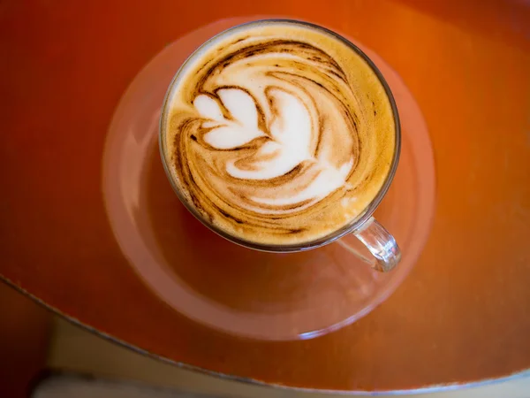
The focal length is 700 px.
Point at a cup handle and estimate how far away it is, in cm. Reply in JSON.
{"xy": [377, 246], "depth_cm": 26.3}
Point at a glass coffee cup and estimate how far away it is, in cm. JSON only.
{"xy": [355, 225], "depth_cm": 25.9}
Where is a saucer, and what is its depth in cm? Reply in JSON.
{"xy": [230, 265], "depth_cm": 29.4}
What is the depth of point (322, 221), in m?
0.26
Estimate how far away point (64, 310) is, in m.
0.29
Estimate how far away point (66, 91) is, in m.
0.31
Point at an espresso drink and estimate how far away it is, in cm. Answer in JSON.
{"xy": [278, 133], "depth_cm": 26.8}
